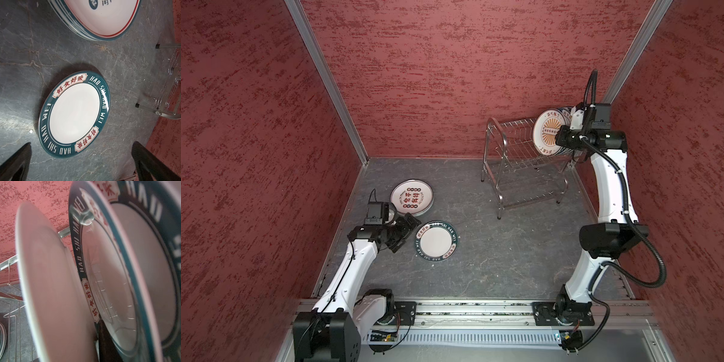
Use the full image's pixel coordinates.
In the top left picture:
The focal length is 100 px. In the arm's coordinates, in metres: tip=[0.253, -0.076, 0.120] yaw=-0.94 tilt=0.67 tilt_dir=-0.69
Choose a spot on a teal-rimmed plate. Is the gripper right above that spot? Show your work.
Teal-rimmed plate: pixel (74, 109)
Where the gripper would land: (46, 107)
Offset right in the image ≈ 0.059 m
Offset up in the image ≈ -0.027 m
Image right, in the arm's axes = (cos(yaw), sin(yaw)) = (cos(-0.94), sin(-0.94)) = (0.590, -0.808)
Image up, in the arm's axes = (-sin(yaw), cos(yaw)) = (0.808, 0.590)
Move = offset right × image right + offset up × image up = 0.059 × (0.590, -0.808) + (-0.027) × (0.808, 0.590) = (0.013, -0.064) m
Target = tip + move = (0.253, -0.076) + (0.013, -0.064) = (0.266, -0.140) m
Distance to move = √(0.013² + (-0.064)²) = 0.065 m
Lined up (within 0.02 m)? 0.065 ≥ 0.02, so no
